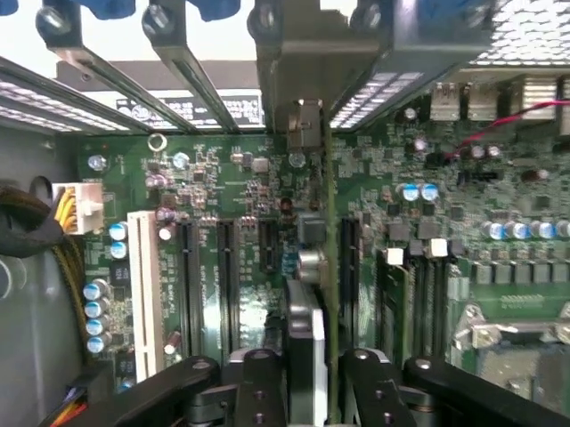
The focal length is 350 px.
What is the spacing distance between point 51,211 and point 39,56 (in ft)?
0.284

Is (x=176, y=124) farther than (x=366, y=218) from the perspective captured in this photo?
No

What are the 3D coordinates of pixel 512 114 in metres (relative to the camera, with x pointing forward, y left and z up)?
(0.157, -0.103, 0.047)

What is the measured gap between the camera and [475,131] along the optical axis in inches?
6.94

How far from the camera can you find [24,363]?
0.145 meters

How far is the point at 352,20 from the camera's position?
0.069 m

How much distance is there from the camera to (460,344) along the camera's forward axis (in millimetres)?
186

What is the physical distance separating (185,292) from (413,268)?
0.118 m

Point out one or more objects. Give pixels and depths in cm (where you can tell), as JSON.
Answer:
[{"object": "green motherboard", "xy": [232, 178], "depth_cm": 17.7}, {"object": "gpu", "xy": [327, 266]}]

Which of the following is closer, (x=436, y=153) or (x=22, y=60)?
(x=22, y=60)

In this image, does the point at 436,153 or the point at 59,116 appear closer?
the point at 59,116

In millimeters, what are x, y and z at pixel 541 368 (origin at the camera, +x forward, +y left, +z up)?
(188, -140, -82)

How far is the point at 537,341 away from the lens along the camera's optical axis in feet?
0.613

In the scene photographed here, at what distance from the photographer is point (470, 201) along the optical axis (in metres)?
0.181

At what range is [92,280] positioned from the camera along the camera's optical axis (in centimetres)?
17.7

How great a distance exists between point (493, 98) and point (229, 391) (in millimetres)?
167

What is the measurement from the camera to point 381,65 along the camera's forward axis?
3.07 inches
